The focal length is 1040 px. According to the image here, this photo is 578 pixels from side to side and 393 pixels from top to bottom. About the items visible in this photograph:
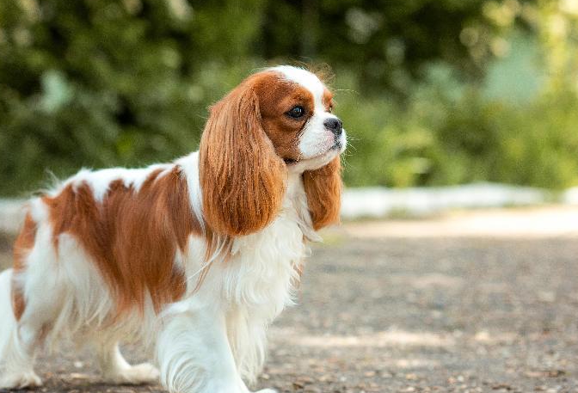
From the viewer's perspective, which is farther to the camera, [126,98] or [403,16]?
[403,16]

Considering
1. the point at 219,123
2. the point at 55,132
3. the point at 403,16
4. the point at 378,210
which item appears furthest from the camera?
the point at 403,16

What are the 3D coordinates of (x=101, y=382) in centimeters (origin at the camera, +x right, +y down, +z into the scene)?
(-93, 92, 511)

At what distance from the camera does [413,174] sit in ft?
53.5

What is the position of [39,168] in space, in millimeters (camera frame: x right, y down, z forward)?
(-2955, -326, 12192)

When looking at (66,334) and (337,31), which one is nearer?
(66,334)

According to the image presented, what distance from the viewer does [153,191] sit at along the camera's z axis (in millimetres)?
4560

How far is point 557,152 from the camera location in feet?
62.0

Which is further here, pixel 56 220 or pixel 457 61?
pixel 457 61

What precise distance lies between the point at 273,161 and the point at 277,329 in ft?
8.51

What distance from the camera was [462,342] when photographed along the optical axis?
6.26m

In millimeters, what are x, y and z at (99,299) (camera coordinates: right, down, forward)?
(-873, 475, 4742)

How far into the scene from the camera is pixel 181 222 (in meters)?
4.38

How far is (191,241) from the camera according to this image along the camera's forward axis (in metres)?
4.34

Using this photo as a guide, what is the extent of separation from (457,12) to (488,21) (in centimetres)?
81

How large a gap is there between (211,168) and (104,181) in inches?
32.2

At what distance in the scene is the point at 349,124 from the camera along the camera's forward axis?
51.0 ft

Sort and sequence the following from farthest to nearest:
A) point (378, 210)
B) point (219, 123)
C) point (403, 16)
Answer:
point (403, 16)
point (378, 210)
point (219, 123)

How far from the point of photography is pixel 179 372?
4391mm

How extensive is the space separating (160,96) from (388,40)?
8.74m

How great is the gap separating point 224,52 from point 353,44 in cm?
519

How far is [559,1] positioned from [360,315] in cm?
1640

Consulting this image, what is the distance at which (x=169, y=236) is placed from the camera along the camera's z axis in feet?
14.5
